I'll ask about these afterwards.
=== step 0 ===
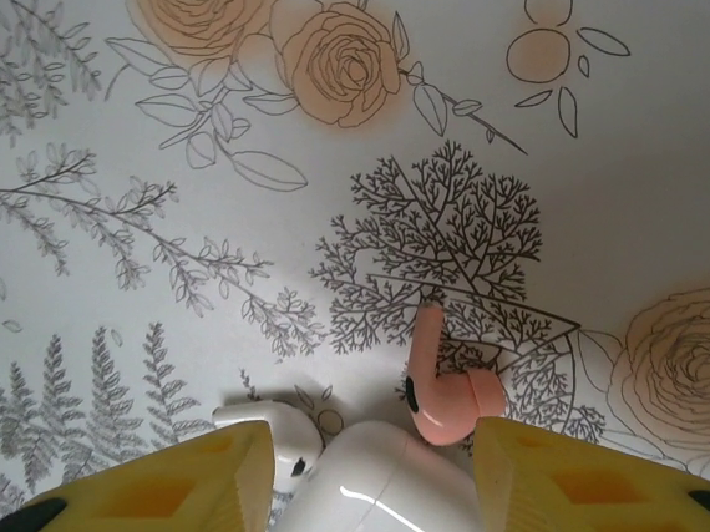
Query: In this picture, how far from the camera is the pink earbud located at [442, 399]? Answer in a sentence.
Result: From the viewpoint of this photo, the pink earbud located at [442, 399] is 112 mm away.
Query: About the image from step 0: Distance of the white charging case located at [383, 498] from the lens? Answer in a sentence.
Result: The white charging case located at [383, 498] is at a depth of 109 mm.
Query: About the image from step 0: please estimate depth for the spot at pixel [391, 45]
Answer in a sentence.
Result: The spot at pixel [391, 45] appears at a camera distance of 106 mm.
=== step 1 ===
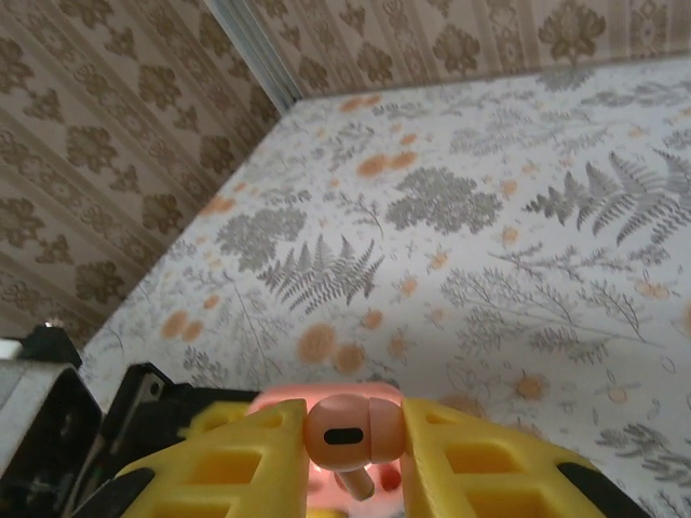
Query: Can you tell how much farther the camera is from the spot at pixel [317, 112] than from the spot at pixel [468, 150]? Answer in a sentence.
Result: Subtracting the depth of the spot at pixel [468, 150] from that of the spot at pixel [317, 112] gives 238 mm.
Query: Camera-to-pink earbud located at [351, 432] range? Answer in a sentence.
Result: From where the picture was taken, the pink earbud located at [351, 432] is about 83 mm away.
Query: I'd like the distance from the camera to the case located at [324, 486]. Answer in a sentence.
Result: From the viewpoint of this photo, the case located at [324, 486] is 145 mm away.
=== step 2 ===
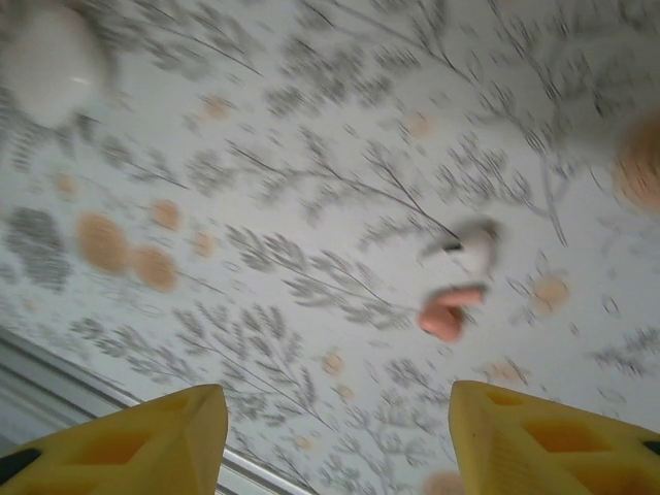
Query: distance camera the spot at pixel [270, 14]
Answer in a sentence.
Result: In this image, the depth of the spot at pixel [270, 14] is roughly 173 mm.
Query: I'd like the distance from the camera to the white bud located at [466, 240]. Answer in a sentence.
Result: The white bud located at [466, 240] is at a depth of 176 mm.
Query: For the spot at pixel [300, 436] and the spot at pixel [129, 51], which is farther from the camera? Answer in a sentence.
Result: Of the two, the spot at pixel [300, 436] and the spot at pixel [129, 51], the farther is the spot at pixel [300, 436].
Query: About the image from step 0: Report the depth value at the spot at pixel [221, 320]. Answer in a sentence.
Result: The depth of the spot at pixel [221, 320] is 134 mm.
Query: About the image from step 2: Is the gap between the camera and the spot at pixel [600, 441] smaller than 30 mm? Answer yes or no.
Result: No
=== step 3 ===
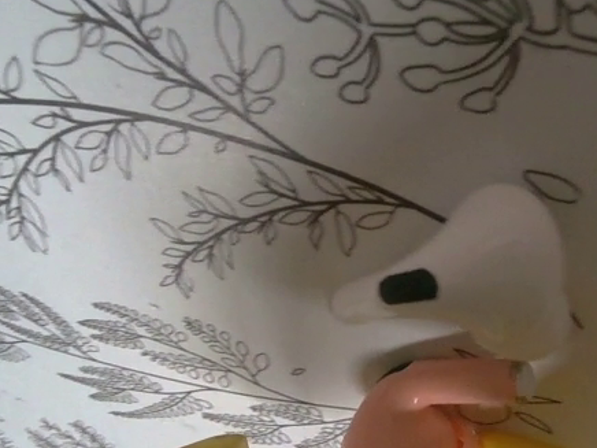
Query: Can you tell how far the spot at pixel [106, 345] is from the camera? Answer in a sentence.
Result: Measured from the camera, the spot at pixel [106, 345] is 107 mm away.
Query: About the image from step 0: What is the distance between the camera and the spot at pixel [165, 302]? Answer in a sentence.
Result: Measured from the camera, the spot at pixel [165, 302] is 138 mm away.
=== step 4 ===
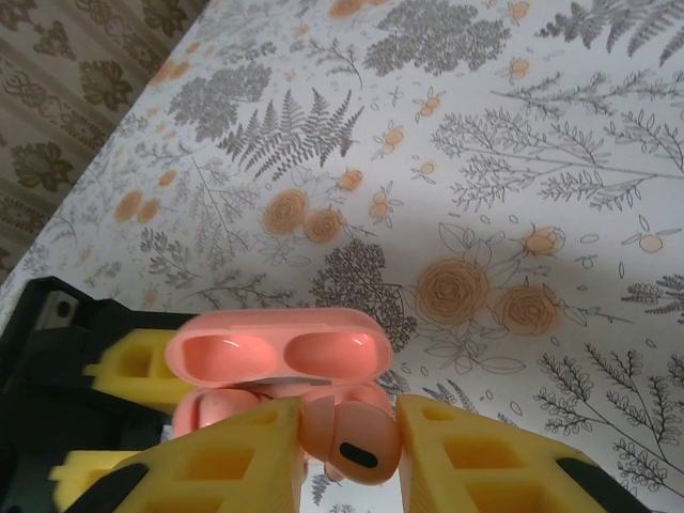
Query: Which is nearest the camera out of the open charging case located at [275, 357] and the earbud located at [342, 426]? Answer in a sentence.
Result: Of the two, the open charging case located at [275, 357] and the earbud located at [342, 426], the one nearest the camera is the earbud.
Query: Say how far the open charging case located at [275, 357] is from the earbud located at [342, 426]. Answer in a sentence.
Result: The vector from the open charging case located at [275, 357] to the earbud located at [342, 426] has a length of 34 mm.
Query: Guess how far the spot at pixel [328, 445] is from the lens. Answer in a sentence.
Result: From the look of it, the spot at pixel [328, 445] is 83 mm from the camera.
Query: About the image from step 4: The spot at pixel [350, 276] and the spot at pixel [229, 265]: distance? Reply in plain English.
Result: Straight-line distance, the spot at pixel [350, 276] to the spot at pixel [229, 265]: 109 mm.
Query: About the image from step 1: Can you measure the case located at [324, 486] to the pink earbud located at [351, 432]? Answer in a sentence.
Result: Measured point to point, the case located at [324, 486] and the pink earbud located at [351, 432] are 76 mm apart.
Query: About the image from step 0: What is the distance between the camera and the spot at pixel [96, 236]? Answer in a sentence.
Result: Along the camera's viewing axis, the spot at pixel [96, 236] is 139 mm out.
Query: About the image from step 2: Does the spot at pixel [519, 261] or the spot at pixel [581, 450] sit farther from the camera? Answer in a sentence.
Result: Of the spot at pixel [519, 261] and the spot at pixel [581, 450], the more remote from the camera is the spot at pixel [519, 261].
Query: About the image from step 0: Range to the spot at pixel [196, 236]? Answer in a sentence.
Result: The estimated depth of the spot at pixel [196, 236] from the camera is 130 mm.
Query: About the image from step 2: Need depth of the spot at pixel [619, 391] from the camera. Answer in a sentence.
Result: The z-distance from the camera to the spot at pixel [619, 391] is 181 mm.
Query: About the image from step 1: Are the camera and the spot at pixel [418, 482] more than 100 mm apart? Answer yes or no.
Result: No
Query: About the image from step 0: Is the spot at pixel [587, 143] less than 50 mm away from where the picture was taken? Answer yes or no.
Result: No
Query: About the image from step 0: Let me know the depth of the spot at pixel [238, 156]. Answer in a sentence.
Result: The camera is separated from the spot at pixel [238, 156] by 122 mm.
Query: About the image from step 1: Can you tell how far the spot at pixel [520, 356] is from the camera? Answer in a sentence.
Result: The spot at pixel [520, 356] has a depth from the camera of 288 mm.
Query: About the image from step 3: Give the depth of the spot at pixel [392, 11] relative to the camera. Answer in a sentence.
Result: The spot at pixel [392, 11] lies at roughly 55 mm from the camera.
